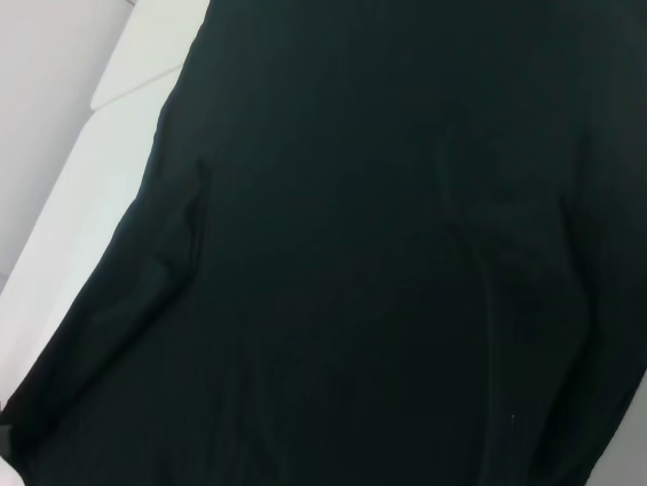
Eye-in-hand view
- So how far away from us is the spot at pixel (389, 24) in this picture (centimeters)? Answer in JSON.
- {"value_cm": 44.0}
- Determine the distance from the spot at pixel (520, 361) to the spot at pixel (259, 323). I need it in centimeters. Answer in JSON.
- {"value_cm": 17.4}
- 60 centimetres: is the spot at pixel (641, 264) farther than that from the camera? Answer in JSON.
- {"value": false}
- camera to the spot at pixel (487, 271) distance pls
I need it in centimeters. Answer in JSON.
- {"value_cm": 29.4}
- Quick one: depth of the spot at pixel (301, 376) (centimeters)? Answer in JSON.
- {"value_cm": 35.0}
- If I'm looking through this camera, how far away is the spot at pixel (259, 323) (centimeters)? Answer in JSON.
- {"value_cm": 39.7}
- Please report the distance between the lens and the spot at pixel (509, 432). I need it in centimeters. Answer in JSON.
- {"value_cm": 25.3}
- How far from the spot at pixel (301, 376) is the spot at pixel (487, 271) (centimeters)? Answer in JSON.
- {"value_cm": 11.3}
